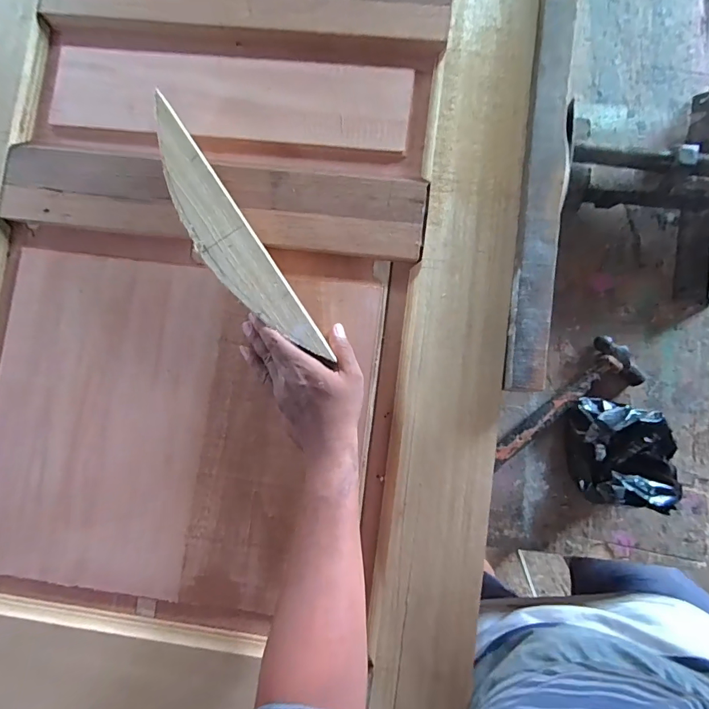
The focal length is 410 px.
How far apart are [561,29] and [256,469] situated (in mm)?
635

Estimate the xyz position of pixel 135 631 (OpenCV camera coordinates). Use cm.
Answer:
(-25.7, 32.5, 47.9)

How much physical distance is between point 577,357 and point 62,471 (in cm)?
68.1

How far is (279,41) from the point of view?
54.1cm

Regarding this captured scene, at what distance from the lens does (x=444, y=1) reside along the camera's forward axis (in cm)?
51.9

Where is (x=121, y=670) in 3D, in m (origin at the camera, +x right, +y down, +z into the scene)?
(-0.279, 0.378, 0.487)

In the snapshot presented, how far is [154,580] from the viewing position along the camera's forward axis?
0.482m

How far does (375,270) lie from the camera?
1.662 feet

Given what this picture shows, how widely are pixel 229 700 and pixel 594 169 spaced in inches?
31.01

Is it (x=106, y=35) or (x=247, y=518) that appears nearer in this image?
(x=247, y=518)

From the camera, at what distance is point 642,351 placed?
1.842ft

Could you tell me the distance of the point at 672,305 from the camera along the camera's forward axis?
566 millimetres

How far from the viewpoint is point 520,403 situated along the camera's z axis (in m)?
0.563

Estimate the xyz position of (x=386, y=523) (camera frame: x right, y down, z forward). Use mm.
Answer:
(37, 196, 474)

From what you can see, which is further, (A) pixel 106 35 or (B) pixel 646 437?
(A) pixel 106 35

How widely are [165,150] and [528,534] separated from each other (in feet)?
2.164

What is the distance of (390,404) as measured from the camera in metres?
0.493

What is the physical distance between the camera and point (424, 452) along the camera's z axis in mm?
469

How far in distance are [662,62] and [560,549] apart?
28.29 inches

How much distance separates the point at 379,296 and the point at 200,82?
14.53 inches
